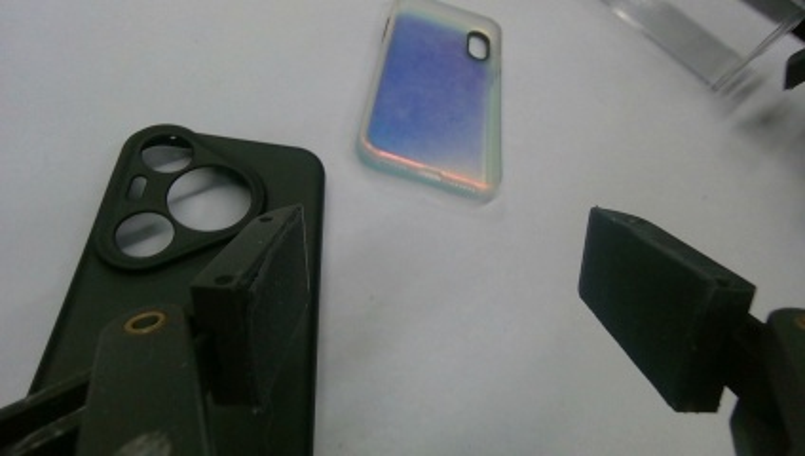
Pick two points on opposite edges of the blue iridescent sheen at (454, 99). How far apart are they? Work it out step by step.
Actual size ≈ 7.7 cm
Endpoints: (374, 79), (501, 111)
Size in pixels = √((501 − 374)² + (111 − 79)²) = 131 px
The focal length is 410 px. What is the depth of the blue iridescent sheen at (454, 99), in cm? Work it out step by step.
Depth = focal length × actual size ÷ size in pixels = 410 × 7.7 ÷ 131 = 24.1 cm
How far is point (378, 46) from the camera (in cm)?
24.6
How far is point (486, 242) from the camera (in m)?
0.194
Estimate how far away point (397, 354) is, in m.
0.155
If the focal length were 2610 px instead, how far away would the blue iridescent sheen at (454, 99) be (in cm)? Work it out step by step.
Depth = focal length × actual size ÷ size in pixels = 2610 × 7.7 ÷ 131 = 153.4 cm
